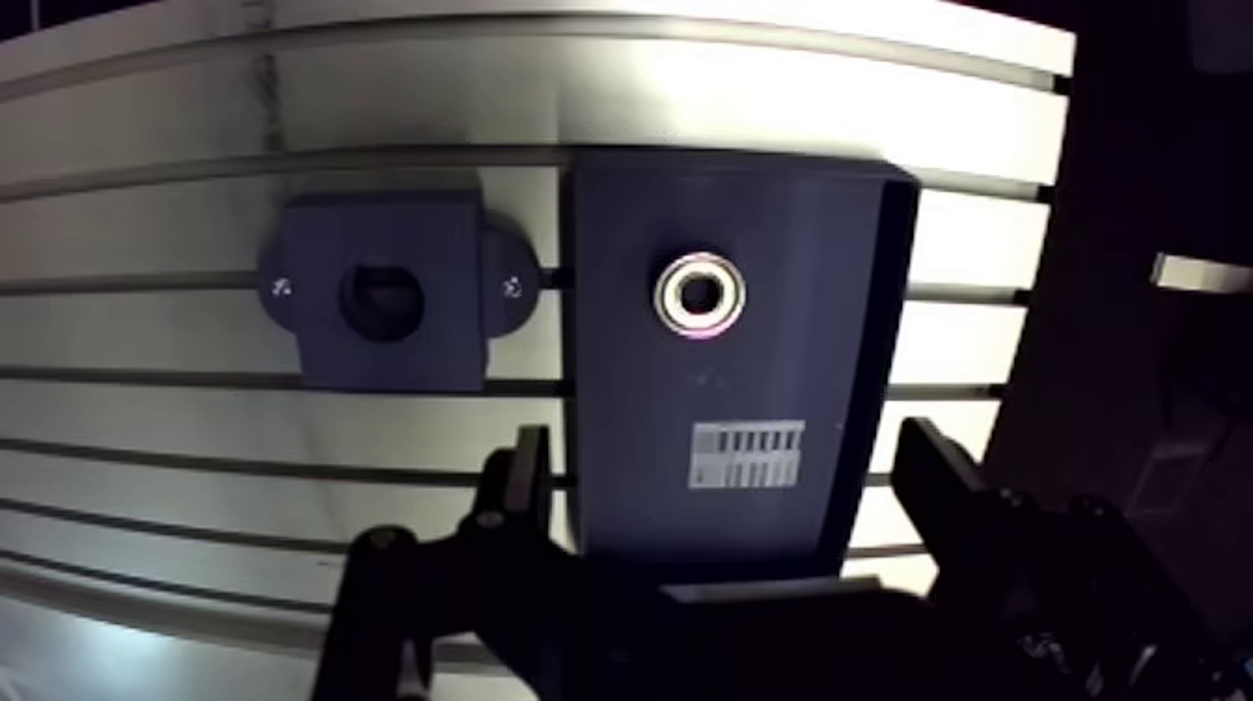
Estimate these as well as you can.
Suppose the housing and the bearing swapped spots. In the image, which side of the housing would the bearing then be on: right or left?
left
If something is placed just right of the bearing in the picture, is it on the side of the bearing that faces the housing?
no
